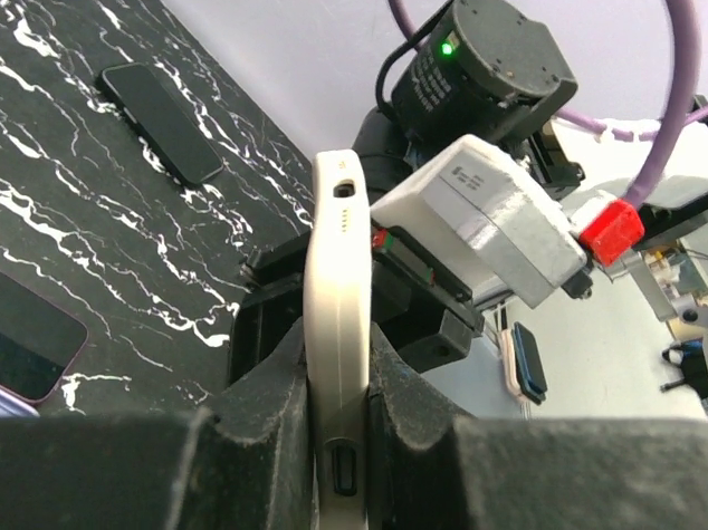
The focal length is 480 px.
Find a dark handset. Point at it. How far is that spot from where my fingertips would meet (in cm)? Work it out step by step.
Where the fingertips would meet: at (338, 324), depth ≈ 14.9 cm
Dark handset: at (162, 123), depth ≈ 52.6 cm
Ahead = object depth - fingertip depth = 52.6 - 14.9 = 37.7 cm
Right of the fingertips ≈ -19.9 cm
Down from the fingertips ≈ -17.5 cm
Distance = √(ahead² + right² + down²) = √(37.7² + (-19.9)² + (-17.5)²) = 46.1 cm
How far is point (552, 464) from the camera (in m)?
0.032
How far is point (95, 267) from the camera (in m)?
0.406
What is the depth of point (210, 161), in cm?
56.2
